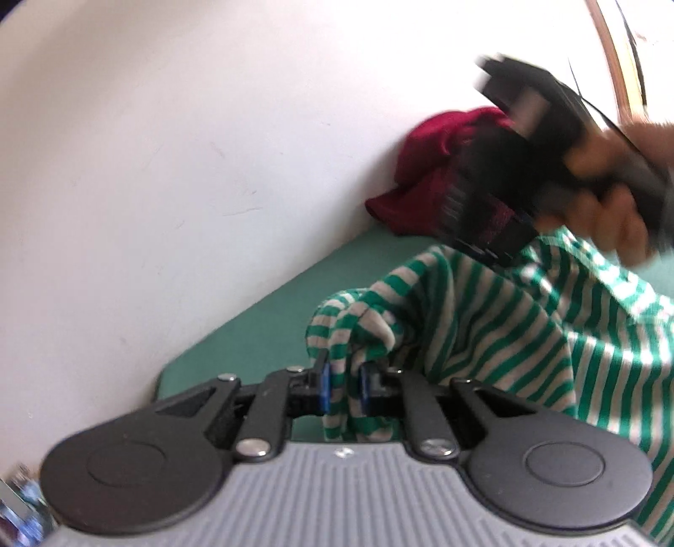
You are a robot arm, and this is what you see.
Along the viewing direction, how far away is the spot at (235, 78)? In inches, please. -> 12.3 in.
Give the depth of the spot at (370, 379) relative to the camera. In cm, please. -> 10.9 cm.
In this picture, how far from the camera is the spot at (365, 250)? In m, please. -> 0.433 m.
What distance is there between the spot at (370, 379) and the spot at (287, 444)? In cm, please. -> 5.2 cm.
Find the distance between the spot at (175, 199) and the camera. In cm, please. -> 35.0 cm.
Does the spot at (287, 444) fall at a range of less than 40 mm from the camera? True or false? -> False.
